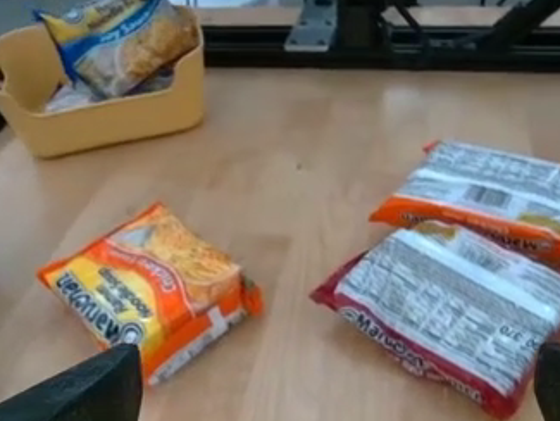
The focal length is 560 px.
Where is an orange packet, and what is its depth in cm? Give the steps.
Location: (149, 289)
Edge pixels: (100, 339), (200, 239)
Apparent span = sqrt((200 - 100)^2 + (339 - 239)^2) = 141 px
True span ≈ 9.6 cm
Depth = focal length * true span / apparent span = 560 * 9.6 / 141 = 38.1 cm
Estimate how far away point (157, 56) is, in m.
0.543
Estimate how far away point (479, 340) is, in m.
0.312
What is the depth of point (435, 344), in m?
0.317
